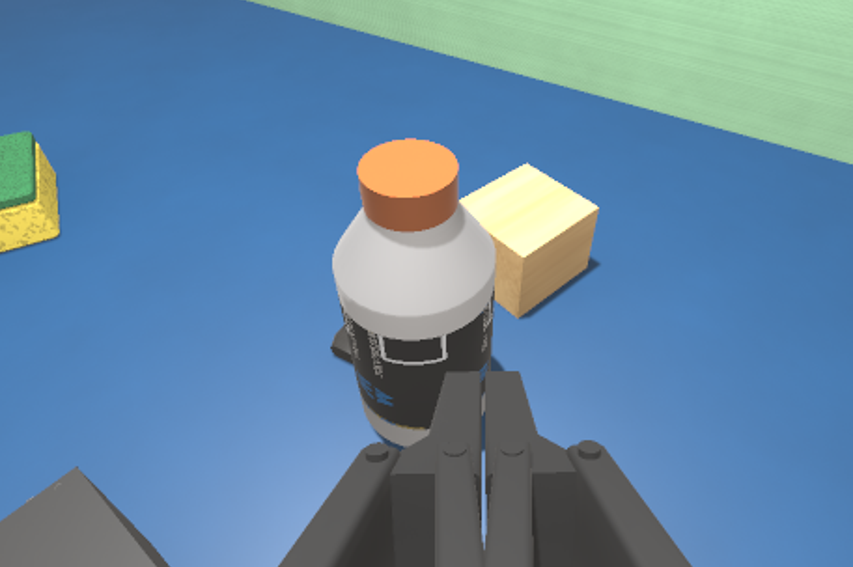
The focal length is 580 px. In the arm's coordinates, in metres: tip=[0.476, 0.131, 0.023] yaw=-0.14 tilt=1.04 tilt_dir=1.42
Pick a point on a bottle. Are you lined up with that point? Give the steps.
Bottle: pixel (413, 286)
Spot straight below the gripper: (478, 532)
Offset right in the image ≈ -0.021 m
Offset up in the image ≈ 0.037 m
Image right, in the arm's axes = (cos(yaw), sin(yaw)) = (cos(-0.14), sin(-0.14)) = (0.990, -0.140)
Image up, in the arm's axes = (-sin(yaw), cos(yaw)) = (0.140, 0.990)
Move = offset right × image right + offset up × image up = -0.021 × (0.990, -0.140) + 0.037 × (0.140, 0.990) = (-0.016, 0.040) m
Goal = tip + move = (0.476, 0.131) + (-0.016, 0.040) = (0.460, 0.171) m
Distance to move = √((-0.016)² + 0.040²) = 0.043 m
Lined up (within 0.02 m)? 0.043 ≥ 0.02, so no
